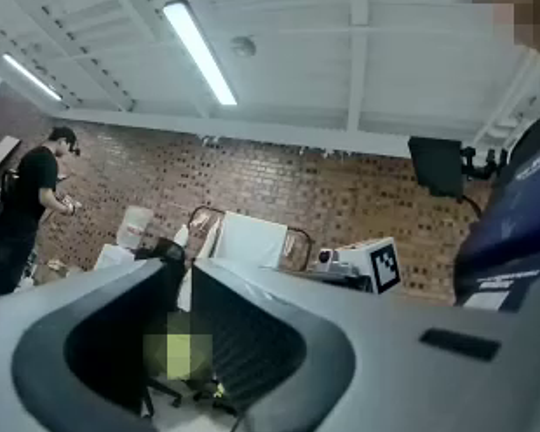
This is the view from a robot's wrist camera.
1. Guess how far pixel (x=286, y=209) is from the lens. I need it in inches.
104.6
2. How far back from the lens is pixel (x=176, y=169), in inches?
117.4
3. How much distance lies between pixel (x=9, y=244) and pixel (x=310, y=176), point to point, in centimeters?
260.5
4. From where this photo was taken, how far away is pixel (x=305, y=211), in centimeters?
262.6
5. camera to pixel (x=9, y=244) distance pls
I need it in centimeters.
124.6
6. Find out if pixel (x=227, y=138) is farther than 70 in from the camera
Yes.
